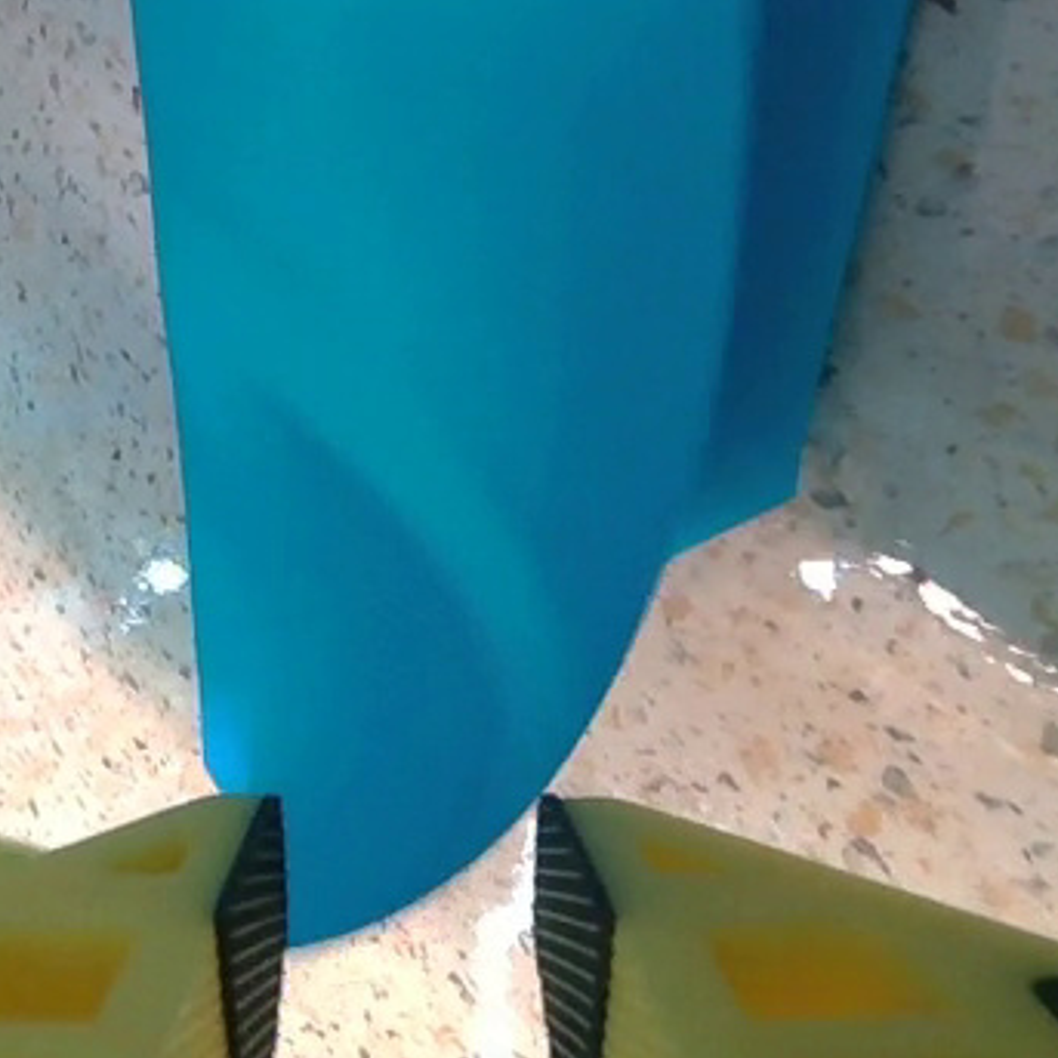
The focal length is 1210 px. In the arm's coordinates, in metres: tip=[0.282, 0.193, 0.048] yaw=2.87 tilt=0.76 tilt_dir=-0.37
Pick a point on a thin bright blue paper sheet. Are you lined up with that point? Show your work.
Thin bright blue paper sheet: at (467, 84)
Where the gripper would land if it went straight down: (703, 624)
Offset right in the picture ≈ -0.027 m
Offset up in the picture ≈ 0.051 m
Picture right, in the arm's axes = (cos(yaw), sin(yaw)) = (cos(2.87), sin(2.87)) = (-0.963, 0.268)
Picture up, in the arm's axes = (-sin(yaw), cos(yaw)) = (-0.268, -0.963)
Move = offset right · picture right + offset up · picture up = -0.027 · (-0.963, 0.268) + 0.051 · (-0.268, -0.963) = (0.012, -0.056) m
New position = tip + move = (0.282, 0.193) + (0.012, -0.056) = (0.294, 0.137) m
Length of the move = √(0.012² + (-0.056)²) = 0.057 m
Lined up (within 0.02 m)? 0.057 ≥ 0.02, so no
